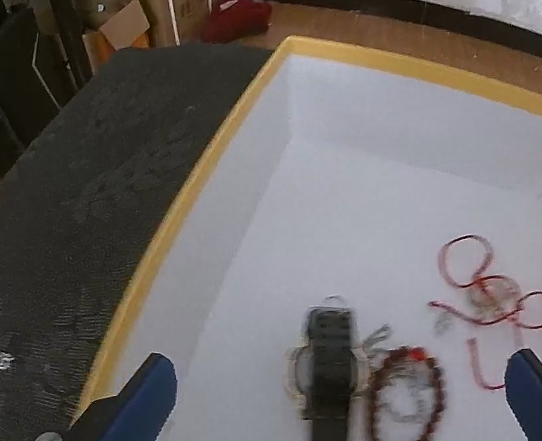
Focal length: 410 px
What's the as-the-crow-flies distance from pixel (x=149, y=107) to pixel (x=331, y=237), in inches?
A string stretched from pixel (x=149, y=107) to pixel (x=331, y=237) would measure 9.8 in.
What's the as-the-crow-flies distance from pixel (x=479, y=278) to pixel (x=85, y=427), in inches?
A string stretched from pixel (x=479, y=278) to pixel (x=85, y=427) would measure 10.8 in.
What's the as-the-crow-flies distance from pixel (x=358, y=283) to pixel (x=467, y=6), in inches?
A string stretched from pixel (x=358, y=283) to pixel (x=467, y=6) would measure 57.2 in.
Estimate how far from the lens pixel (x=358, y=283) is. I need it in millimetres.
In this image, the depth of pixel (x=358, y=283) is roughly 277 mm.
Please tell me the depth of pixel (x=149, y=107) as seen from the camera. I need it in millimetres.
From the lens, pixel (x=149, y=107) is about 412 mm away.
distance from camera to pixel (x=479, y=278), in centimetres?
Along the camera's viewing axis, pixel (x=479, y=278) is 26.8 cm out.
